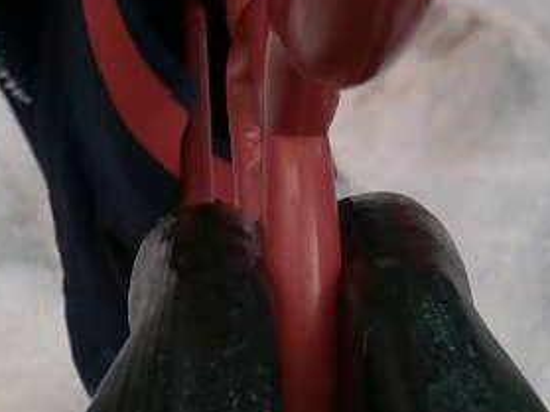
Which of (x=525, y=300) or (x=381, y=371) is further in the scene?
(x=525, y=300)

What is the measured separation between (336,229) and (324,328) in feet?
0.035

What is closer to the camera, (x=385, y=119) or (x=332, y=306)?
(x=332, y=306)

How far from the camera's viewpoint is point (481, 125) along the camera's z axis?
982 mm

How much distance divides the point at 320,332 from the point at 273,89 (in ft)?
0.080

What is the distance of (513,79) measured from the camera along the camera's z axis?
101.1 centimetres

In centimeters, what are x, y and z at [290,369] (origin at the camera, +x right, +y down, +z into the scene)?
(0.1, 1.5, 7.4)

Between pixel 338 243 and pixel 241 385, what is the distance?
0.076 feet

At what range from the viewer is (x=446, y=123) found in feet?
3.225

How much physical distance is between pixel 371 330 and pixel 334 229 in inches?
0.60

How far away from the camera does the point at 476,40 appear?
103.5cm

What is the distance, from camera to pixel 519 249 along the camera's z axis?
0.913m

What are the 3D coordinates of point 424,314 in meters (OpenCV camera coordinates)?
(0.013, 0.009, 0.068)

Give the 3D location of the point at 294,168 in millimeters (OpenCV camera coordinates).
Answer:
(2, -4, 82)

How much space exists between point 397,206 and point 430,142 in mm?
907

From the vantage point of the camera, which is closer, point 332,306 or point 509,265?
point 332,306

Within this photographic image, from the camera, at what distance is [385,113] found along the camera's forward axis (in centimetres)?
98.6

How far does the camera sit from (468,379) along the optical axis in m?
0.063

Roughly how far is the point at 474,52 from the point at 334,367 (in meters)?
1.007

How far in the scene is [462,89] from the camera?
1.004m

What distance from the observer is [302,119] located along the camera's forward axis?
3.17 inches
